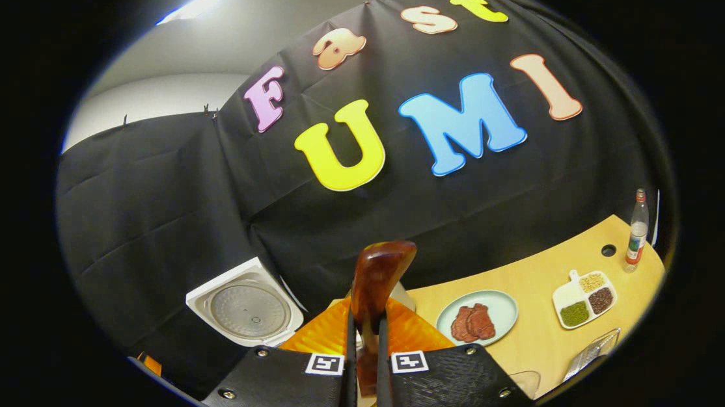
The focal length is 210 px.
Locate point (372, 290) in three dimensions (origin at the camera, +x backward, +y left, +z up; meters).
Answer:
(-0.092, -0.005, -0.047)

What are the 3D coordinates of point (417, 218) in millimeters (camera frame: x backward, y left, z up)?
(-707, -190, -60)

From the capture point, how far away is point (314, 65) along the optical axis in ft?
2.262

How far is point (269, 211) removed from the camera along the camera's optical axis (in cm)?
91.2

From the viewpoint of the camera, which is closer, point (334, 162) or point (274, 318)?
point (274, 318)

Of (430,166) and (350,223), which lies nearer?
(430,166)

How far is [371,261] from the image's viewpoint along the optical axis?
0.088 metres

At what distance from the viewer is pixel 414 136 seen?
0.642 metres

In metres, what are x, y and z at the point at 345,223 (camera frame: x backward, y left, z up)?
(-0.804, 0.064, -0.090)

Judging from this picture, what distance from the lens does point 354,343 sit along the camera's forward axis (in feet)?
0.256

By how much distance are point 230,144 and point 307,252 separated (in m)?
0.771

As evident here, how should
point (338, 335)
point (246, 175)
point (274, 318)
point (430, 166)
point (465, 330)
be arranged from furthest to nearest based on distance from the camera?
point (246, 175) > point (430, 166) > point (274, 318) > point (465, 330) > point (338, 335)

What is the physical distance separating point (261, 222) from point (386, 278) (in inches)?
39.29

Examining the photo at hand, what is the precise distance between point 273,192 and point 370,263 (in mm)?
891

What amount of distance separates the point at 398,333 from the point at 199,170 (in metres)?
1.402

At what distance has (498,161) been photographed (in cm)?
55.5

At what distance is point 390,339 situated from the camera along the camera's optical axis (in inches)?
3.16

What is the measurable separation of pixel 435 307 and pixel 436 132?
0.612 m

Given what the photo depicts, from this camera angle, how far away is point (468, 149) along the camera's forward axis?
58.7 centimetres

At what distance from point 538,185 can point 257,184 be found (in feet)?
3.774

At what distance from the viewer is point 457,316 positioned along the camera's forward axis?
1.388 feet

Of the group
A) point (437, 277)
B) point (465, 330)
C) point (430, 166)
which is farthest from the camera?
point (437, 277)
